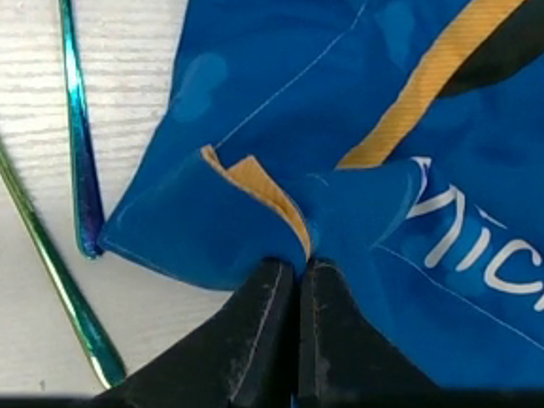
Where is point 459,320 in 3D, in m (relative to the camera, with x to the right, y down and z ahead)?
(0.079, 0.049, 0.306)

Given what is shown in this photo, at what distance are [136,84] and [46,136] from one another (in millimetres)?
41

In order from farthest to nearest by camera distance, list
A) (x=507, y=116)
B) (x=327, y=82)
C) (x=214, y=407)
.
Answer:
(x=507, y=116), (x=327, y=82), (x=214, y=407)

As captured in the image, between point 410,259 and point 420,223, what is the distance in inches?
0.60

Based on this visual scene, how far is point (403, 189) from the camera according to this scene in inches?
10.66

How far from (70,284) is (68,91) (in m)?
0.075

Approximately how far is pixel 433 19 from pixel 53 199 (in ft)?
0.557

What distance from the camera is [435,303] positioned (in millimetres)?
304

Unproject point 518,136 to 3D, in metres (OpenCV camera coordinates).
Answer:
(0.110, -0.030, 0.322)

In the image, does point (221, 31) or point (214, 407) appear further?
point (221, 31)

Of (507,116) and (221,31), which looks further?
(507,116)

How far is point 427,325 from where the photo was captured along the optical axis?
30.1cm

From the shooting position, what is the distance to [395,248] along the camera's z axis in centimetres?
29.7

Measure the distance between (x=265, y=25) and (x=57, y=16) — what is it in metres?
0.081

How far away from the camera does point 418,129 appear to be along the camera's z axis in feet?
1.025

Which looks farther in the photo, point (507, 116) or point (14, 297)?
point (507, 116)

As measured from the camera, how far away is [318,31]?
293 millimetres

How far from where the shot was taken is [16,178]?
0.957 ft

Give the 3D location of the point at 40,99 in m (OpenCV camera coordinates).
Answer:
(-0.089, -0.041, 0.292)

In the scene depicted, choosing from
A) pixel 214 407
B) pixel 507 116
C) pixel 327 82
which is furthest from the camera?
pixel 507 116

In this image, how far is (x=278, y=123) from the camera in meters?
0.283

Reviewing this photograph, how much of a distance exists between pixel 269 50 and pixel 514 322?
154 millimetres

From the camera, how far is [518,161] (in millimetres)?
322
